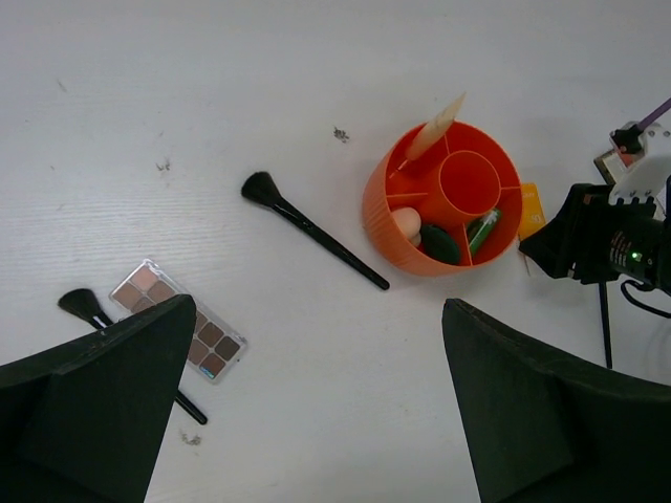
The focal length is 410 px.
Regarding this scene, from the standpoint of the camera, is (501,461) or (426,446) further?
(426,446)

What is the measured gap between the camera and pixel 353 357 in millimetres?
429

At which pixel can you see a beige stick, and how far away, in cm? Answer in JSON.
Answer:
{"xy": [435, 128], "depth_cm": 36.6}

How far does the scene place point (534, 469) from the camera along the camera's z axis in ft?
0.269

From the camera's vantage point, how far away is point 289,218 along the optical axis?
0.432 m

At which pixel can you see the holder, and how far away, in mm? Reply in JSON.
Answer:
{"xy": [383, 210], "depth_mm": 376}

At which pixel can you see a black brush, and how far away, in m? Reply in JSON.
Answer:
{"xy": [315, 231], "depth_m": 0.433}

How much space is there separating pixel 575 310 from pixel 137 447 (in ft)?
1.741

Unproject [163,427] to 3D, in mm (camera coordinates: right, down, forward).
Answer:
(-51, 51, 123)

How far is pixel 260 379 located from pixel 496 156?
12.86 inches

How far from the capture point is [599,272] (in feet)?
1.337

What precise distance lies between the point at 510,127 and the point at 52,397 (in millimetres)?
576

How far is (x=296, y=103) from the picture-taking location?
46.9 cm

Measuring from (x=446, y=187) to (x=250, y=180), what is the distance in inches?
8.01

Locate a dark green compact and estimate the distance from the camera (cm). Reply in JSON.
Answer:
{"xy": [440, 244], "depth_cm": 38.5}

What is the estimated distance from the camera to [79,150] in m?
0.404

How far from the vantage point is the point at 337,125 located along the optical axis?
1.559ft

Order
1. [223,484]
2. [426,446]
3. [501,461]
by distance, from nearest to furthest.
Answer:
[501,461] < [223,484] < [426,446]

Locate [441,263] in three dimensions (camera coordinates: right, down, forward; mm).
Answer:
(99, 5, 366)

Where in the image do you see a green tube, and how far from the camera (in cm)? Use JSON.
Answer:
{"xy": [482, 231], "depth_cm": 42.1}

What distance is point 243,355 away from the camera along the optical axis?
0.403 m

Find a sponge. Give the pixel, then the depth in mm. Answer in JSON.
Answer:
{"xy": [407, 222], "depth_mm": 386}

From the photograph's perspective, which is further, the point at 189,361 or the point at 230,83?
the point at 230,83
